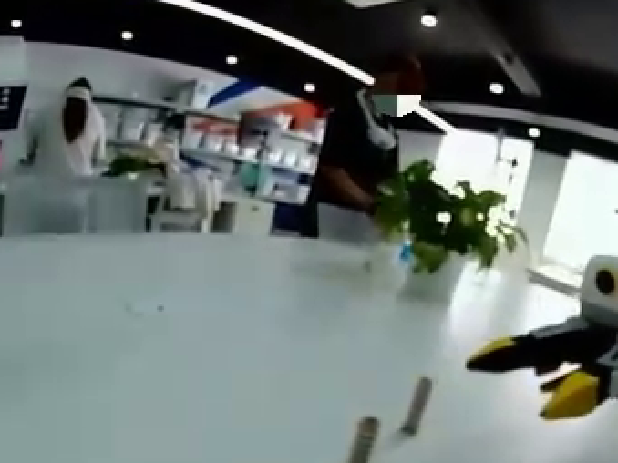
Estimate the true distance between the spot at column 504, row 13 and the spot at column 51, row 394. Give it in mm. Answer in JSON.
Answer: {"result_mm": 3876}
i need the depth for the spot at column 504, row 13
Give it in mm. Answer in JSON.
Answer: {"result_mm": 2823}
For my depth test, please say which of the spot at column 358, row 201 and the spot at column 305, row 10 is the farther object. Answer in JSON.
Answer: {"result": "spot at column 305, row 10"}
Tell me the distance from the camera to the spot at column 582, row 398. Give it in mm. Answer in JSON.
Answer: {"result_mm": 205}
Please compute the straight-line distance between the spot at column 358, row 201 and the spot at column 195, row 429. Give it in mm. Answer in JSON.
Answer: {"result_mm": 1338}
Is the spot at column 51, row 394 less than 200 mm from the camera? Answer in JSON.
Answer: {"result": false}
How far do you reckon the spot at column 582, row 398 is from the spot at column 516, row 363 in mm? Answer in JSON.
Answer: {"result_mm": 64}
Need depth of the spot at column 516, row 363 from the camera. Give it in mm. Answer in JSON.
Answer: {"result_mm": 260}
